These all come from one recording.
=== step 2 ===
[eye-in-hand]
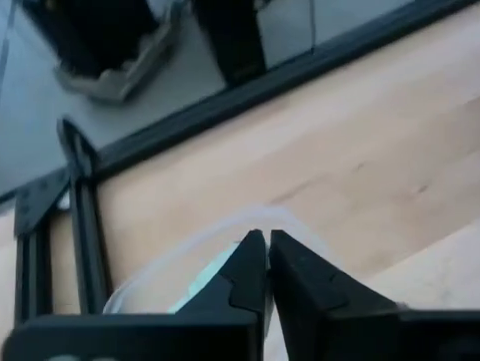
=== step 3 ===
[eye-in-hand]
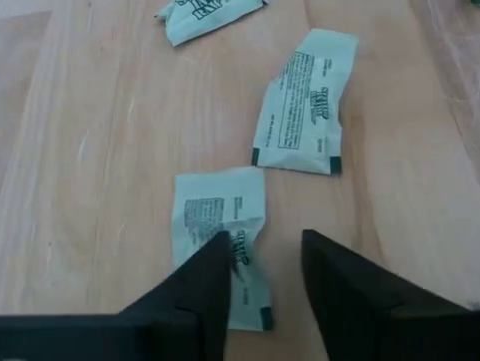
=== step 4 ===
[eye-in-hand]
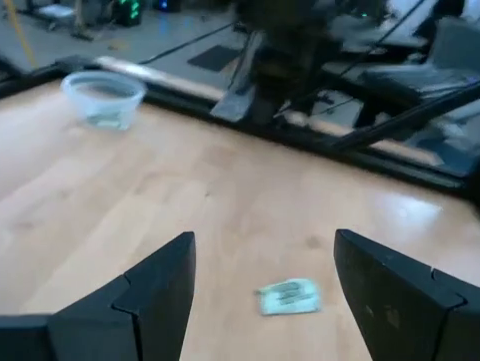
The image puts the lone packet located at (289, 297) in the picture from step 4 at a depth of 28.1 cm.
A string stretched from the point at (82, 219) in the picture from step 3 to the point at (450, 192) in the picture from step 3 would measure 13.4 cm.
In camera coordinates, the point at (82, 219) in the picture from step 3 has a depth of 12.4 cm.
